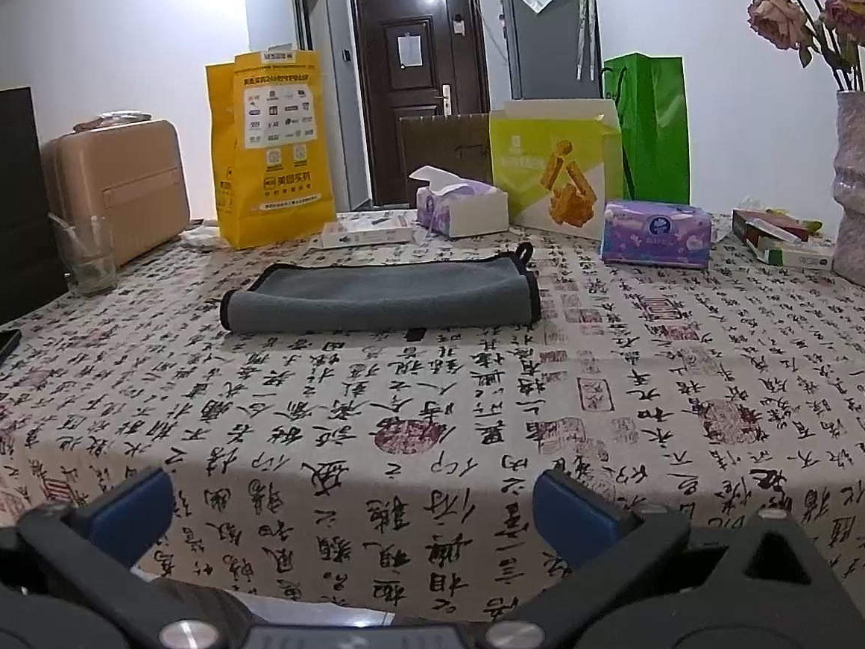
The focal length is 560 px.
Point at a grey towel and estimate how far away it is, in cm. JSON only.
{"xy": [496, 291], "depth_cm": 46.6}
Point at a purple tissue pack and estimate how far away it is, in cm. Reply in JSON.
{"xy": [645, 233], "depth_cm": 57.2}
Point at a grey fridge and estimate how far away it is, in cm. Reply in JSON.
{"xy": [541, 42], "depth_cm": 282.2}
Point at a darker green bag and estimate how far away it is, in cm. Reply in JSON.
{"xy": [645, 89], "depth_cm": 65.2}
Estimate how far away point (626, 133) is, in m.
0.70
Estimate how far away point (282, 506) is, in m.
0.31
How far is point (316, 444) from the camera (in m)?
0.34
